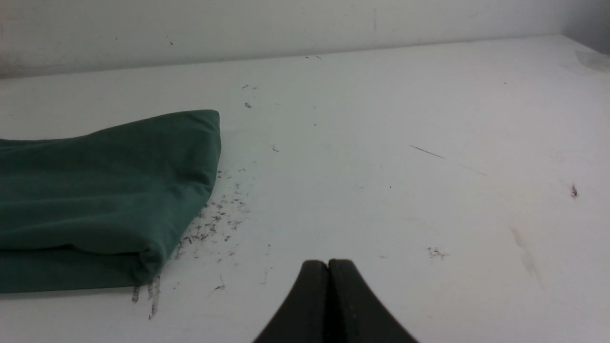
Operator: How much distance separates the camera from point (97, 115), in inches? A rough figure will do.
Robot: 23 inches.
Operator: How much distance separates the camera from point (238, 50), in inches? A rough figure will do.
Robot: 29 inches.
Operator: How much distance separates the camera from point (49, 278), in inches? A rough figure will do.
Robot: 12 inches.
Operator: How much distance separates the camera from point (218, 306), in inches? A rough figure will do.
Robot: 12 inches.
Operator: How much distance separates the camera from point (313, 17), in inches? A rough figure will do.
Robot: 28 inches.
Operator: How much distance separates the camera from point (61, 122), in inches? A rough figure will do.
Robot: 22 inches.
